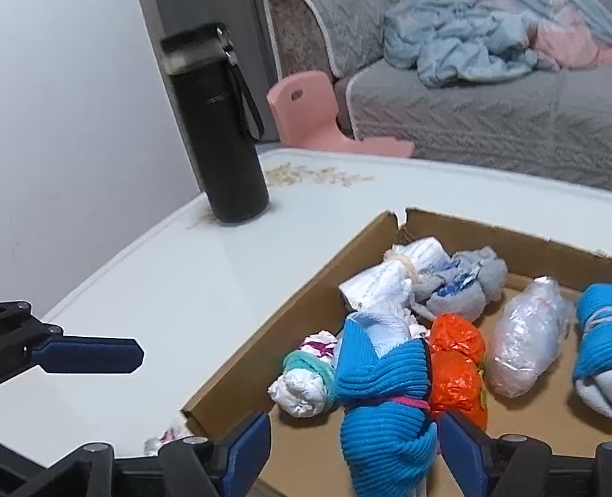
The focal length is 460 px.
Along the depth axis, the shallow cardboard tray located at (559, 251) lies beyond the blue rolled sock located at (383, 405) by nine centimetres.
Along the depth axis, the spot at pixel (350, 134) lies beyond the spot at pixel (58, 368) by one hundred twelve centimetres.
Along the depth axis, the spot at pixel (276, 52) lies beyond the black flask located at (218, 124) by eighty-nine centimetres.
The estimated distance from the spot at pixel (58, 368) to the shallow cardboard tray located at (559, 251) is thirty-one centimetres.
